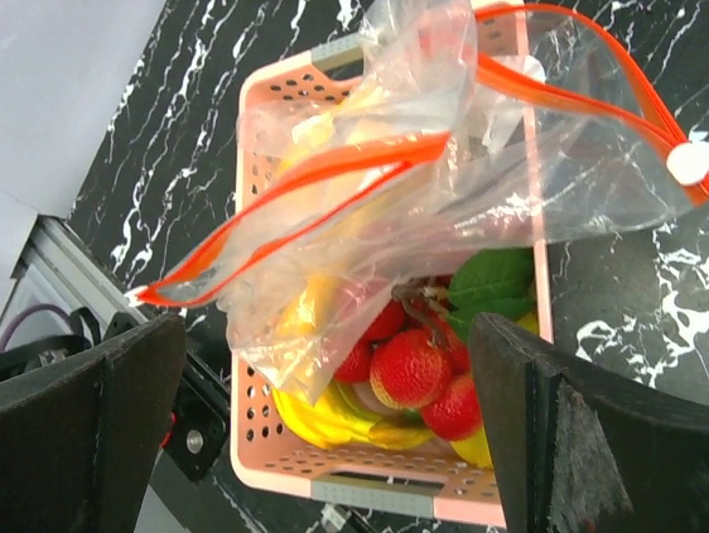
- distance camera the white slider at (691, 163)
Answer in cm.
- Approximately 19.1 cm
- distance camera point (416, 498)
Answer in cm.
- Approximately 26.8 cm
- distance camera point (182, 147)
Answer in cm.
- Approximately 52.6 cm
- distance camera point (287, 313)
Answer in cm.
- Approximately 21.8 cm
